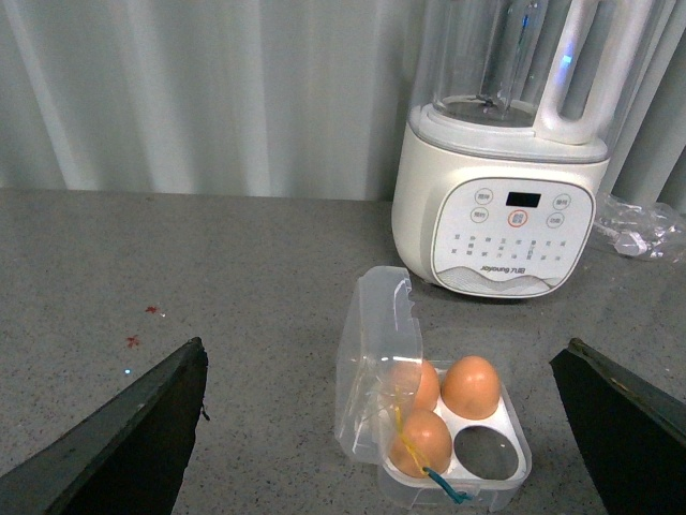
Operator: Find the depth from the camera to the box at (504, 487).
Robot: Roughly 10.5 inches.
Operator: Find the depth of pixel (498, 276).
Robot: Roughly 17.6 inches.
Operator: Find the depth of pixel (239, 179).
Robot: Roughly 27.1 inches.
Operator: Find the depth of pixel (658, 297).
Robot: Roughly 20.5 inches.
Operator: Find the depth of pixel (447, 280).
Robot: Roughly 18.0 inches.
